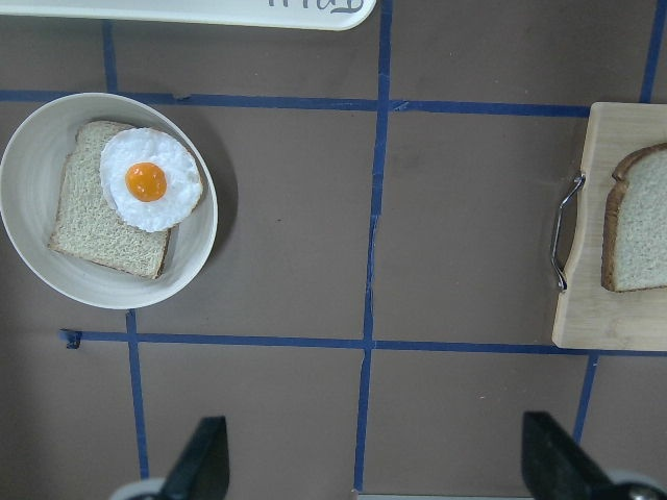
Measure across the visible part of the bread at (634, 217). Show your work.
Physical size ≈ 12.8 cm
Edge pixels: (634, 152), (634, 290)
Size in the image = 290 - 152 = 138 px
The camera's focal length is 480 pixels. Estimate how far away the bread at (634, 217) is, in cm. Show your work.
Depth = focal length · physical size / size in the image = 480 · 12.8 / 138 = 44.5 cm
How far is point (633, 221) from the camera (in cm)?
43.6
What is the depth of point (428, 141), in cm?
44.3
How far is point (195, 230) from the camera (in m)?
0.458
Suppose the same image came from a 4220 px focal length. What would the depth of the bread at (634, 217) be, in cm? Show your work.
Depth = focal length · physical size / size in the image = 4220 · 12.8 / 138 = 391.4 cm
